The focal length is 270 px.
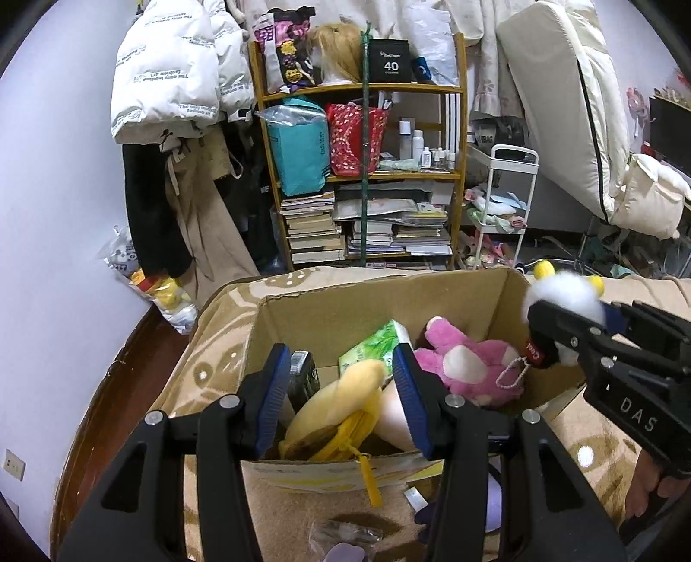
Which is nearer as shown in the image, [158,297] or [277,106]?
[277,106]

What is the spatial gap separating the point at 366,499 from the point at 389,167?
0.940 m

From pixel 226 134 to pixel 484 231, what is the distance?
0.984 m

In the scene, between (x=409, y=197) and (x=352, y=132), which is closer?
(x=352, y=132)

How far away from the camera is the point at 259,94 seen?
26.47 inches

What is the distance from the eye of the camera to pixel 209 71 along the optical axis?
431mm

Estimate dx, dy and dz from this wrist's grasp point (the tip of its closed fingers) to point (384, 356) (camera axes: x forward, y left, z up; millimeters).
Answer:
(95, -38, -30)

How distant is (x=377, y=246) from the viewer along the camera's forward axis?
40.63 inches

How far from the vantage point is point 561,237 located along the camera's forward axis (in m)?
1.177

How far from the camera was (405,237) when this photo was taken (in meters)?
1.039

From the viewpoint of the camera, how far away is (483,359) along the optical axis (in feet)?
0.693

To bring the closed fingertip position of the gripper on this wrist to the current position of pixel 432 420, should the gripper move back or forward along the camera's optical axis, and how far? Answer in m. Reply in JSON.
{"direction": "back", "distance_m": 0.061}

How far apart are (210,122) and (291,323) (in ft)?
1.964

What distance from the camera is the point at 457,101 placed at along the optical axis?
73.6cm

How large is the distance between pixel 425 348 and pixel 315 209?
0.763m

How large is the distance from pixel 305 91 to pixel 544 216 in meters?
1.372

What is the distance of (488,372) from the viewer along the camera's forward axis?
204 millimetres

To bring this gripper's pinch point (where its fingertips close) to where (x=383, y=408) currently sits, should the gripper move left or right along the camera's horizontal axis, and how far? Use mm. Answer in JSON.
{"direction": "right", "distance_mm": 30}

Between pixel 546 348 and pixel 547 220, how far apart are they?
1.549 m

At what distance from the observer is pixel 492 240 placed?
118.4 centimetres

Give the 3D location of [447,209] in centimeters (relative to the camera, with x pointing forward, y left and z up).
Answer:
(101.4, -43.7, 30.0)

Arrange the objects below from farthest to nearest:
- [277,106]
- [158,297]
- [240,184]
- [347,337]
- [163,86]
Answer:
[240,184]
[158,297]
[277,106]
[163,86]
[347,337]

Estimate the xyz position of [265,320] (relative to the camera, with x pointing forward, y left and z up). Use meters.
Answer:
(0.224, 0.067, -0.034)

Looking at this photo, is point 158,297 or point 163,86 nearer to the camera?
point 163,86

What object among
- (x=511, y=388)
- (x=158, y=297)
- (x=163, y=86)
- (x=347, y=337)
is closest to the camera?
(x=511, y=388)

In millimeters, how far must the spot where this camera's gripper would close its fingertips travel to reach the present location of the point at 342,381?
38

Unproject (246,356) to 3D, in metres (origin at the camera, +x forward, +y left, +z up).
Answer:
(0.170, 0.065, -0.052)
